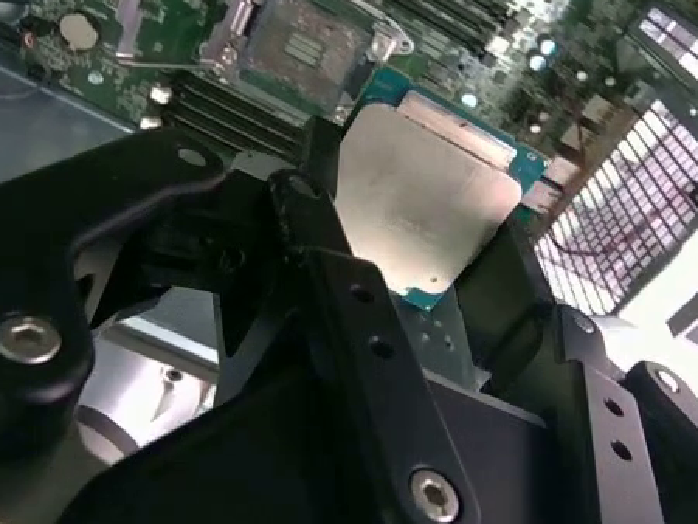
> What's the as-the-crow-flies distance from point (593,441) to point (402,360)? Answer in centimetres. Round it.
Just about 3 centimeters.
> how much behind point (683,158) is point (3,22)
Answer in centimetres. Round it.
Around 11 centimeters, I think.
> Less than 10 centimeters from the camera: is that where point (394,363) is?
Yes
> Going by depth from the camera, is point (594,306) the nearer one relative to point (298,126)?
Yes
